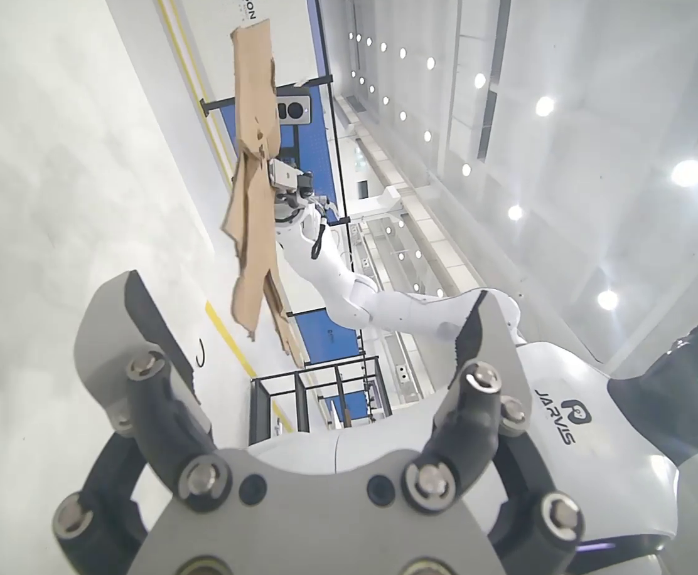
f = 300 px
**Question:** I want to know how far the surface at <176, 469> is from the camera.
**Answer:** About 0.06 m.

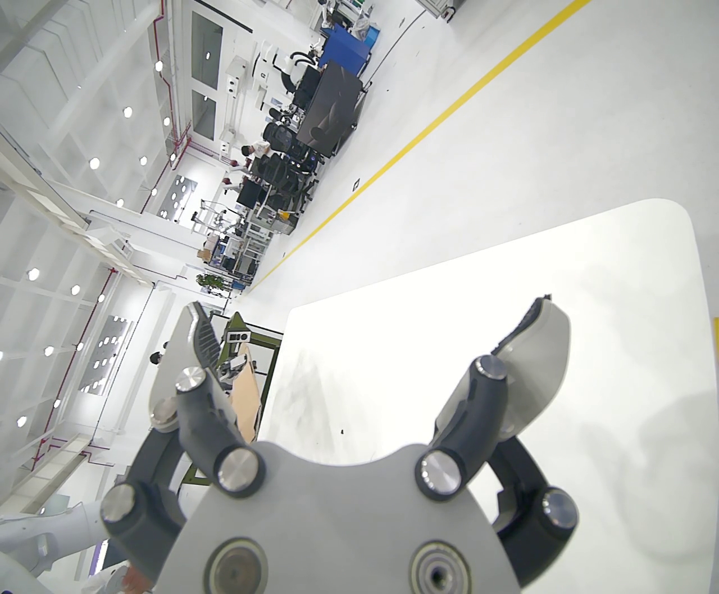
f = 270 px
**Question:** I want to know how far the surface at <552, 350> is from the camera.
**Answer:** About 0.07 m.

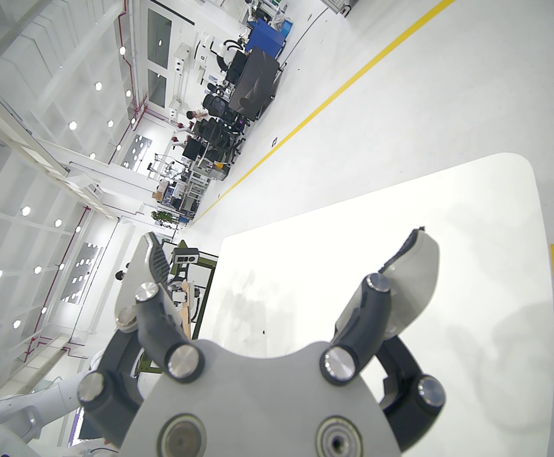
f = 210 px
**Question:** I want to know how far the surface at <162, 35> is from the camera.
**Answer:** About 5.31 m.

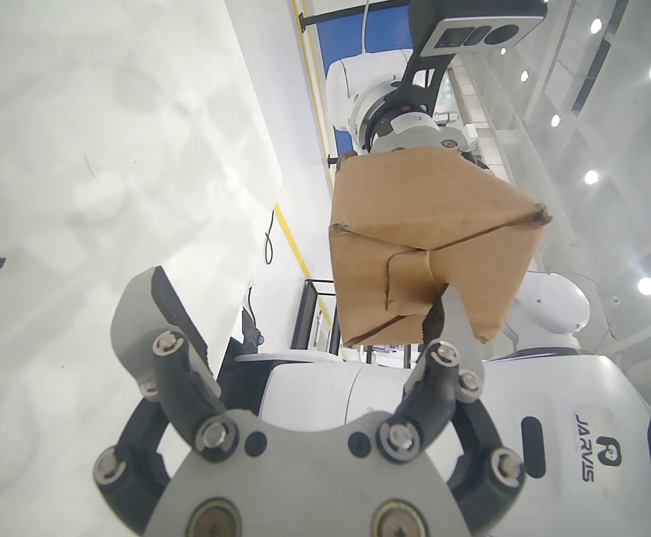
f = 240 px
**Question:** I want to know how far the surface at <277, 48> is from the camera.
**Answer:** About 1.83 m.

